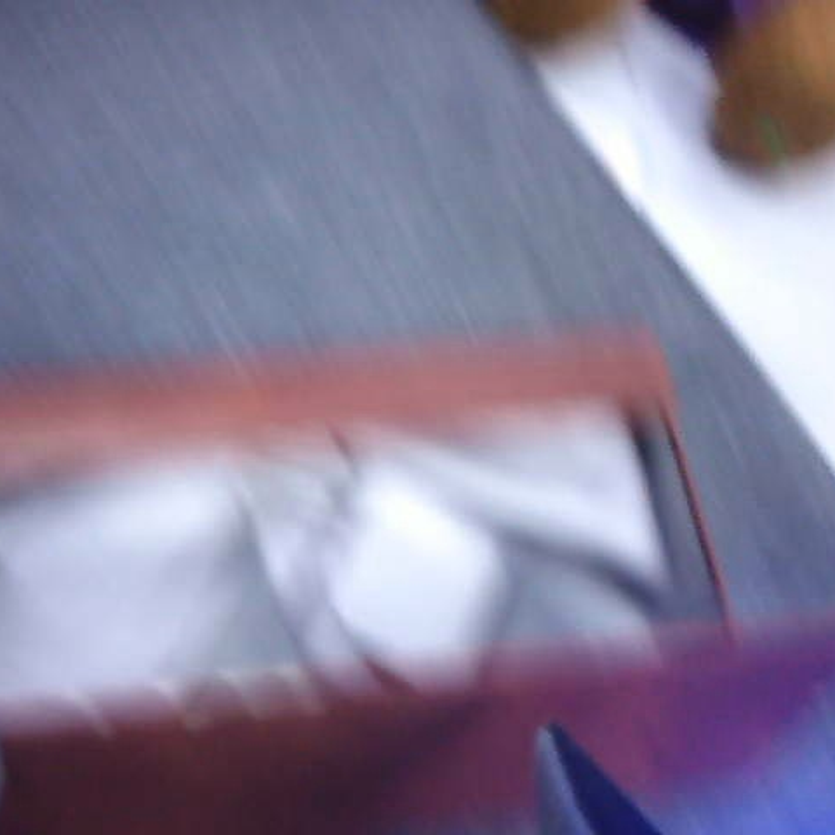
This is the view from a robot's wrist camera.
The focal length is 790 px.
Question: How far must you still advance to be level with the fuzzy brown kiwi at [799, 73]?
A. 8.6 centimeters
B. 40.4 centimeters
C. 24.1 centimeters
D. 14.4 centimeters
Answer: C. 24.1 centimeters

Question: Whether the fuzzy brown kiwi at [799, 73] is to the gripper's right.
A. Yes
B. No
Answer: A. Yes

